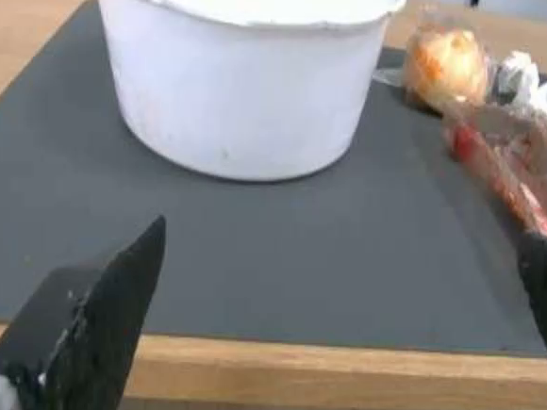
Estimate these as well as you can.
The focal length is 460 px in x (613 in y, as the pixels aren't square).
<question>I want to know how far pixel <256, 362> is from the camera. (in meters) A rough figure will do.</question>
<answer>0.23</answer>
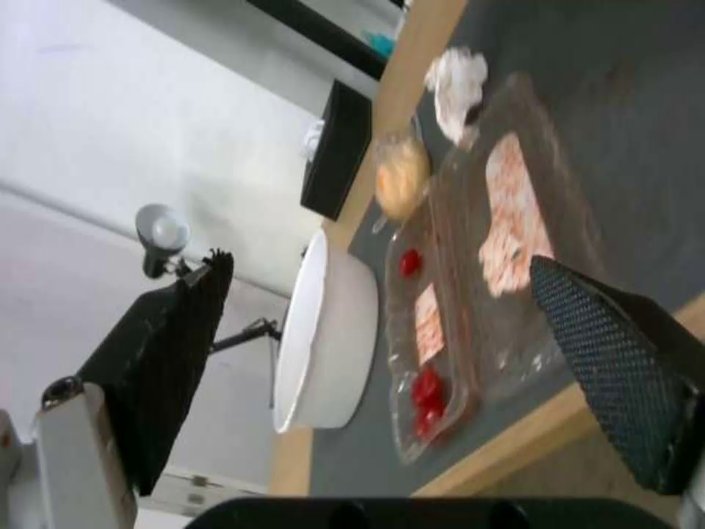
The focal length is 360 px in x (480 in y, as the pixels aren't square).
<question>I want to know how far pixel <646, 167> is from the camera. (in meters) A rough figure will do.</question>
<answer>0.21</answer>
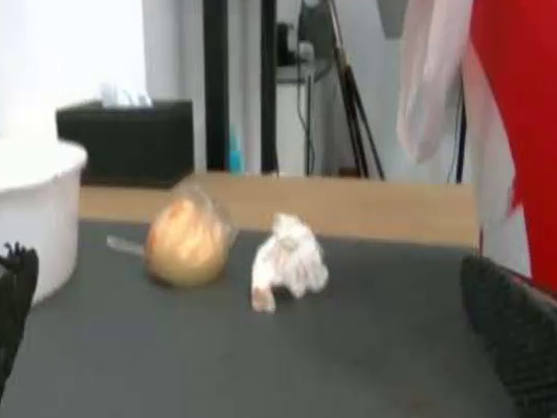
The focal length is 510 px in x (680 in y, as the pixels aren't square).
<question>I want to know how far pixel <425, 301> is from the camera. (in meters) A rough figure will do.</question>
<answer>0.48</answer>
